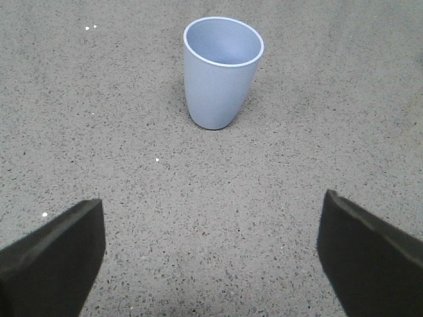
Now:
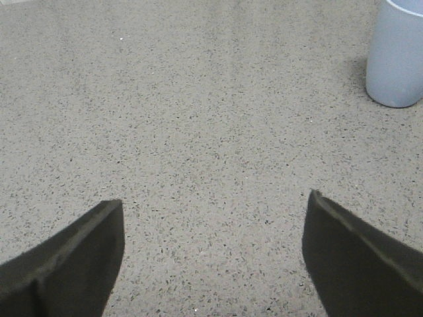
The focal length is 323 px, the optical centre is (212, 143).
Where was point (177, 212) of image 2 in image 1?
[124, 218]
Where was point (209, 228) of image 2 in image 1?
[152, 235]
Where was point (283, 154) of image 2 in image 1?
[227, 171]
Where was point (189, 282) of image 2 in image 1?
[128, 283]
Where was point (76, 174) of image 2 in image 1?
[29, 168]
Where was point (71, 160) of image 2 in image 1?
[25, 153]
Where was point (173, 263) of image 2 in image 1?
[115, 265]
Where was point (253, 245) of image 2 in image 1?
[188, 253]
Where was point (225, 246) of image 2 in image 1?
[164, 252]
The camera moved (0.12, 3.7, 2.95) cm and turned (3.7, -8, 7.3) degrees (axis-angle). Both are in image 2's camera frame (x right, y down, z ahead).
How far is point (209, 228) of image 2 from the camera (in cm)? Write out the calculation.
In image 1: (152, 235)
Lens distortion: small
With the camera's turn undone = (152, 235) rotated by (-3.7, 8, -7.3) degrees = (210, 261)
Shift in y = 261 - 228 = 33 px
Pixels from centre = 261 - 143 = 118 px
Depth = (focal length * move down - pixels from centre * move ahead) / shift = (323 * 3.7 - 118 * 2.95) / 33 = (1195.1 - 348.1) / 33 = 847 / 33 = 25.7 cm
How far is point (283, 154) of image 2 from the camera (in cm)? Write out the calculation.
In image 1: (227, 171)
Lens distortion: small
With the camera's turn undone = (227, 171) rotated by (-3.7, 8, -7.3) degrees = (278, 188)
Shift in y = 188 - 154 = 34 px
Pixels from centre = 188 - 143 = 45 px
Depth = (focal length * move down - pixels from centre * move ahead) / shift = (323 * 3.7 - 45 * 2.95) / 34 = (1195.1 - 132.75) / 34 = 1062.35 / 34 = 31.2 cm
